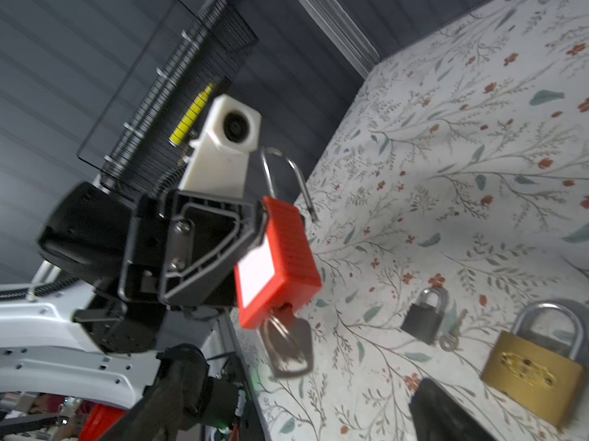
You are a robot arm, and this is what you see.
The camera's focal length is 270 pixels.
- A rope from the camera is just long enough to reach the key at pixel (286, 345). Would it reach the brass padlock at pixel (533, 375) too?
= no
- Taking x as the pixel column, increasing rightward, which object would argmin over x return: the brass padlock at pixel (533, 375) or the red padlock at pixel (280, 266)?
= the red padlock
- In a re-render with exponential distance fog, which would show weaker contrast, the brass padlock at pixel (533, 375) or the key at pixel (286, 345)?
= the brass padlock
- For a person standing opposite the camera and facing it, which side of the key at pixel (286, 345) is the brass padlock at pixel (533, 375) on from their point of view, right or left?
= left
